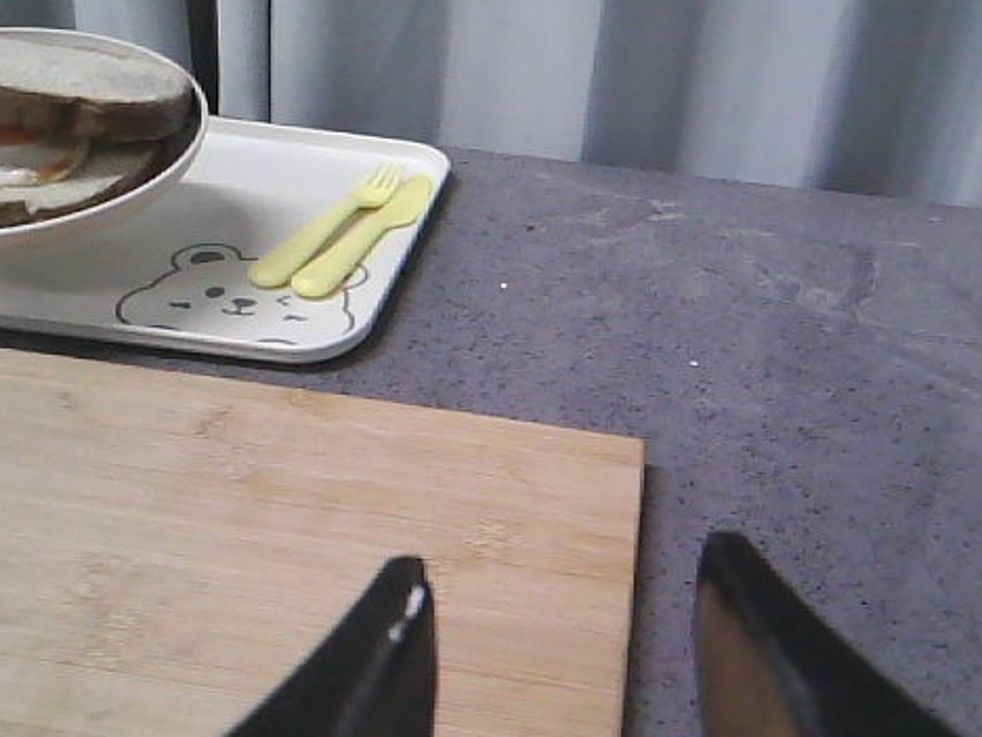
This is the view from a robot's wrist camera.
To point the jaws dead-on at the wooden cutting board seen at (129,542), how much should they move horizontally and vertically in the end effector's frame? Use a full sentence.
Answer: The in-plane displacement from the gripper axis to the wooden cutting board seen at (129,542) amounts to 15.0 cm left and 11.9 cm down.
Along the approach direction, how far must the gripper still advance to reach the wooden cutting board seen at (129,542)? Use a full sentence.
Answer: In the pointing direction, the distance still to close between the jaws and the wooden cutting board seen at (129,542) is 21.0 cm.
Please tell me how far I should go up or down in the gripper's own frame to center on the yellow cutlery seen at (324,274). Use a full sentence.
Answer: The TCP, moving up or down in the end effector's frame to center on the yellow cutlery seen at (324,274), needs to go 8.6 cm down.
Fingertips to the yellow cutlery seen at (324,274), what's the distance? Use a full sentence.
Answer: From the fingertips, the distance to the yellow cutlery seen at (324,274) comes to 44.5 cm.
